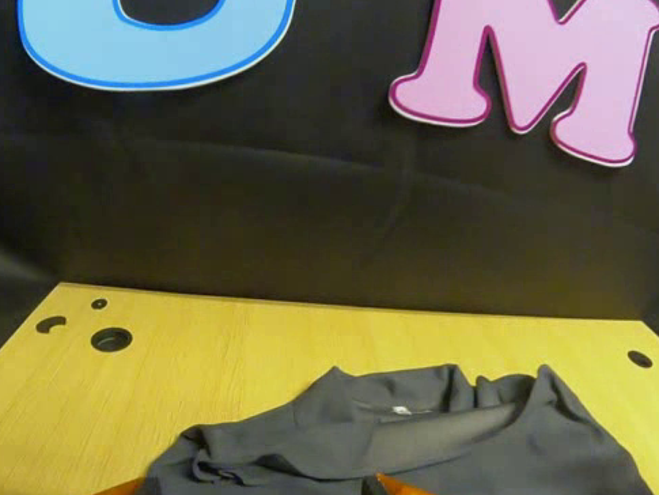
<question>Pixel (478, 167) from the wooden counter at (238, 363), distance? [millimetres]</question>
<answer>365 mm</answer>
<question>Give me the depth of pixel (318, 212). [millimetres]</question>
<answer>444 mm</answer>
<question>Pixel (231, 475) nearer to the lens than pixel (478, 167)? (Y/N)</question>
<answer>Y</answer>
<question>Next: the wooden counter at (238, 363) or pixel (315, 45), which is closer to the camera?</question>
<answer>pixel (315, 45)</answer>
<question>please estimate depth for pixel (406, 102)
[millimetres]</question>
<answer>367 mm</answer>
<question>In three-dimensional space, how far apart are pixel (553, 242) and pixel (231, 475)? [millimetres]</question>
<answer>475 mm</answer>
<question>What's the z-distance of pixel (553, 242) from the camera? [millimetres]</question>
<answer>506 mm</answer>
